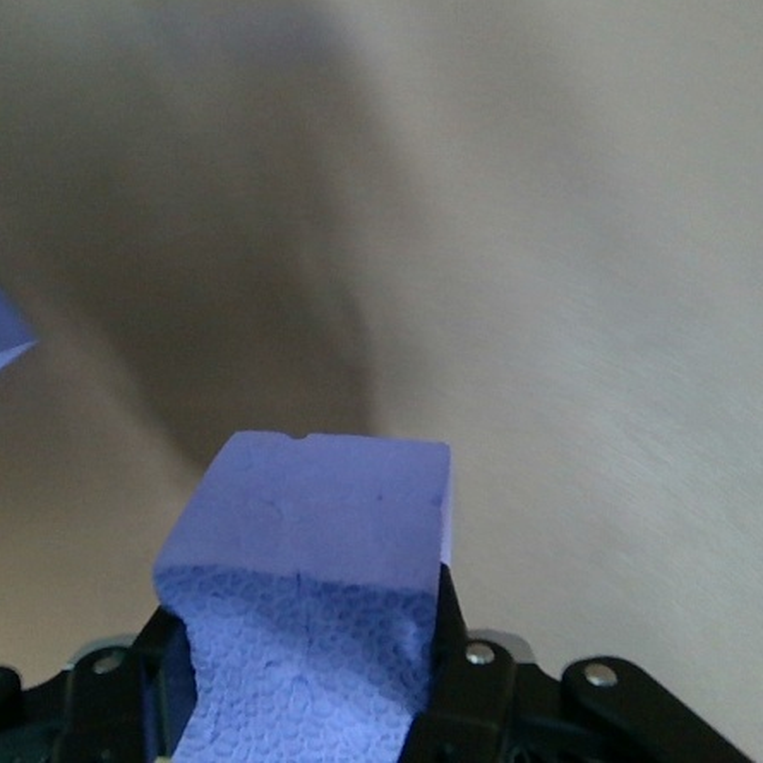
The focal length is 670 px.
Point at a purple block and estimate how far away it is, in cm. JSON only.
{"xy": [299, 558], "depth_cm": 12.8}
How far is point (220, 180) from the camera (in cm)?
21.9
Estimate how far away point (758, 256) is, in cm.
20.9
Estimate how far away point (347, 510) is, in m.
0.143
